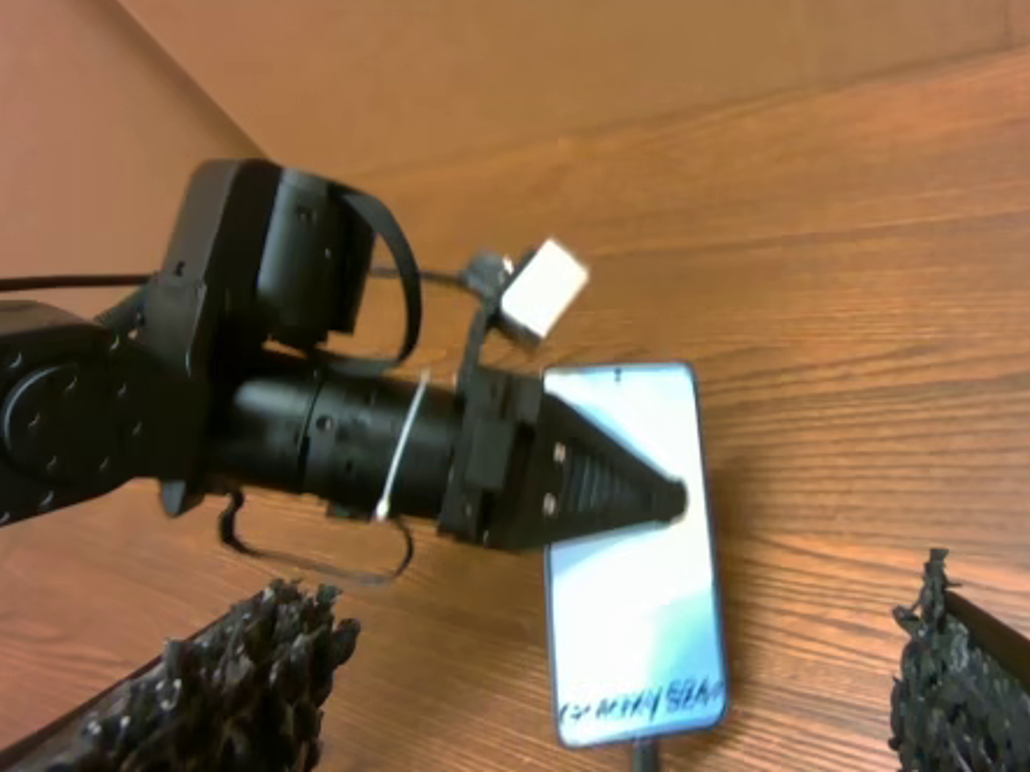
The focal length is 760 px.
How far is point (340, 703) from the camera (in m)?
0.46
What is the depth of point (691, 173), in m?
0.61
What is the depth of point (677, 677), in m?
0.31
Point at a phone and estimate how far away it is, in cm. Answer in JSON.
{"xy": [628, 577], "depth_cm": 31.7}
